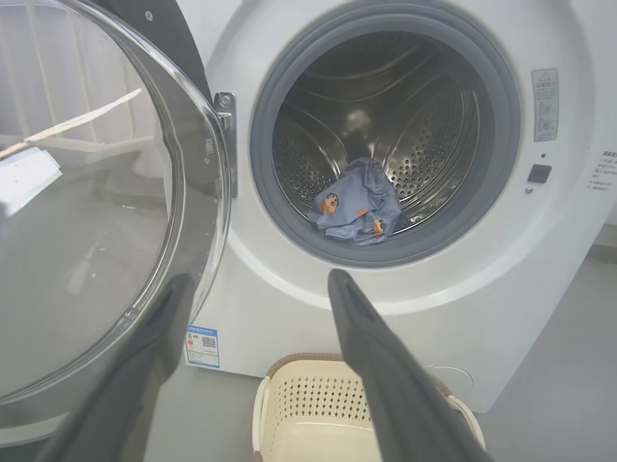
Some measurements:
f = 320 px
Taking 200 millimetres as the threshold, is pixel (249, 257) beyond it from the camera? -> yes
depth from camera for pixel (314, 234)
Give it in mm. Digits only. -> 495
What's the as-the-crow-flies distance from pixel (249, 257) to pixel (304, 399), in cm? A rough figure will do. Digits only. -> 28
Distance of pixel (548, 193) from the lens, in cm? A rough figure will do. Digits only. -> 43
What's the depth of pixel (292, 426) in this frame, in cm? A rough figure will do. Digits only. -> 55
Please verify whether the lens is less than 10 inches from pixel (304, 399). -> no
